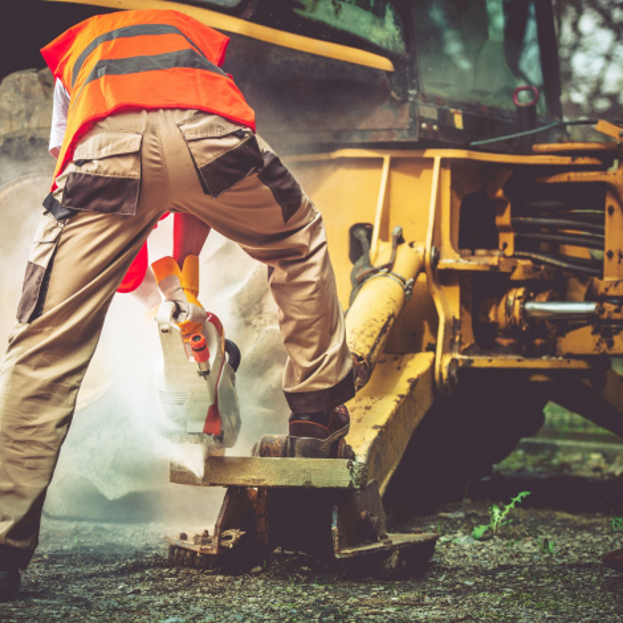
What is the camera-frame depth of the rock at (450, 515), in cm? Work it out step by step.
Edge pixels: (438, 516), (465, 514)
Physical span across the view ≈ 11.6 cm
Span in pixels = √((465 - 438)² + (516 - 514)²) = 27 px
Focal length ≈ 1680 px
Distance from the camera = focal length · physical span / span in pixels = 1680 · 11.6 / 27 = 721.8 cm
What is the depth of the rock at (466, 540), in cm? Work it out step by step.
Edge pixels: (452, 541), (480, 541)
Physical span across the view ≈ 10.7 cm
Span in pixels = 480 - 452 = 28 px
Distance from the camera = focal length · physical span / span in pixels = 1680 · 10.7 / 28 = 642.0 cm
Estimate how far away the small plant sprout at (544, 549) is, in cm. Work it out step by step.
Edge pixels: (546, 536), (546, 558)
Physical span across the view ≈ 7.7 cm
Span in pixels = 558 - 536 = 22 px
Distance from the camera = focal length · physical span / span in pixels = 1680 · 7.7 / 22 = 588.0 cm
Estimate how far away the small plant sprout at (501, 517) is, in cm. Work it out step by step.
Edge pixels: (520, 491), (480, 539)
Physical span across the view ≈ 23.7 cm
Span in pixels = √((520 - 480)² + (539 - 491)²) = 62 px
Distance from the camera = focal length · physical span / span in pixels = 1680 · 23.7 / 62 = 642.2 cm
